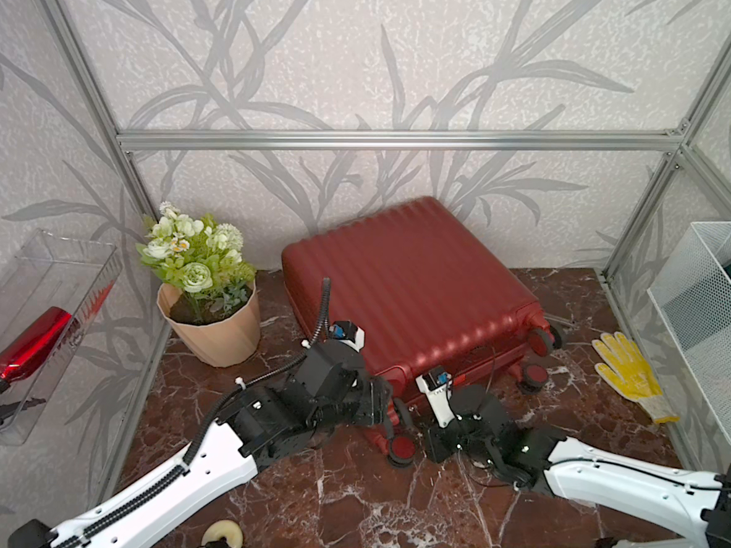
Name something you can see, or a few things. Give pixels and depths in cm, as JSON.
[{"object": "green white artificial flowers", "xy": [214, 278], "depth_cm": 86.2}, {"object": "beige slotted plastic scoop", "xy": [556, 300], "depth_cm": 117.8}]
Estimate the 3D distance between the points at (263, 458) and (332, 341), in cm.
15.7
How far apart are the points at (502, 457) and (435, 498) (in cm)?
28.1
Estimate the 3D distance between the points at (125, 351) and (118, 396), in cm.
10.0
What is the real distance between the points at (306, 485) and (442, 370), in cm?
36.3
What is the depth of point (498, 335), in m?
0.826
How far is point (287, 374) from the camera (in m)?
0.549
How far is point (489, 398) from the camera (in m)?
0.626
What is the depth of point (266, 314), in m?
1.146
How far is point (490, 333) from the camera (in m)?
0.817
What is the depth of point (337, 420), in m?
0.589
